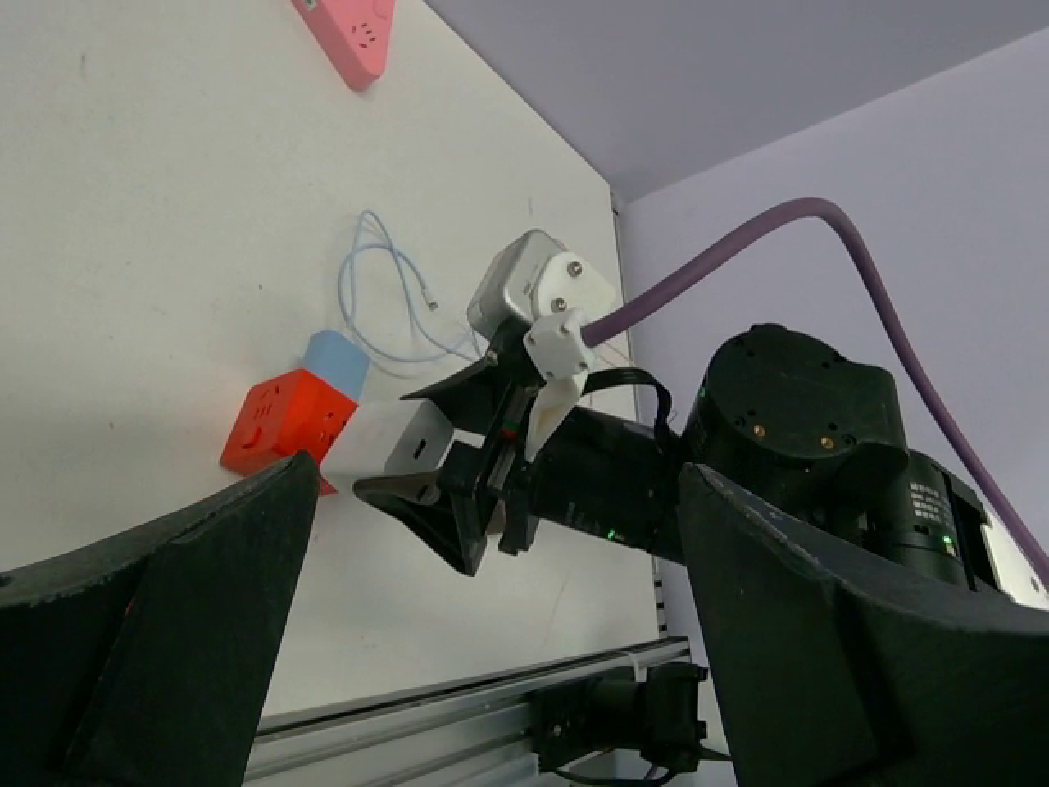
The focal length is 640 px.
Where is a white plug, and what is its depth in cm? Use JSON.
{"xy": [390, 445], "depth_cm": 34.0}
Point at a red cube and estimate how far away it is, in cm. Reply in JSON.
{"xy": [281, 418], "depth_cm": 38.0}
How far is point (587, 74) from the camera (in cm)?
81.3
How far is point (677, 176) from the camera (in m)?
1.033
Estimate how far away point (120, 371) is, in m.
0.362
